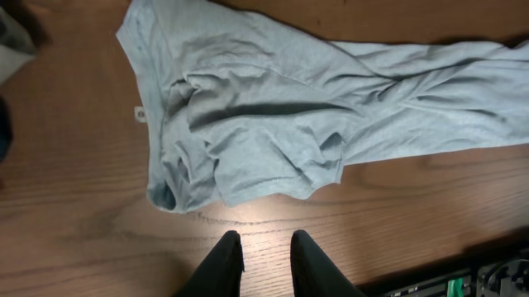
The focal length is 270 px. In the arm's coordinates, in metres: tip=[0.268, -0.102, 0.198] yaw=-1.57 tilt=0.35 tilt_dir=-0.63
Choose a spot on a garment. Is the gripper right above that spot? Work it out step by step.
Garment: pixel (278, 106)
Going straight down, the gripper lands at: (226, 146)
Gap right in the image ≈ 0.057 m
Gap up in the image ≈ 0.045 m
Image right, in the arm's axes = (cos(yaw), sin(yaw)) = (cos(-1.57), sin(-1.57)) = (0.001, -1.000)
Image up, in the arm's axes = (-sin(yaw), cos(yaw)) = (1.000, 0.001)
Move = gap right * image right + gap up * image up = 0.057 * (0.001, -1.000) + 0.045 * (1.000, 0.001) = (0.045, -0.057) m
New position = tip + move = (0.268, -0.102) + (0.045, -0.057) = (0.313, -0.159) m
Distance to move = sqrt(0.045^2 + (-0.057)^2) = 0.073 m
Lined up (within 0.02 m)? 0.073 >= 0.02, so no
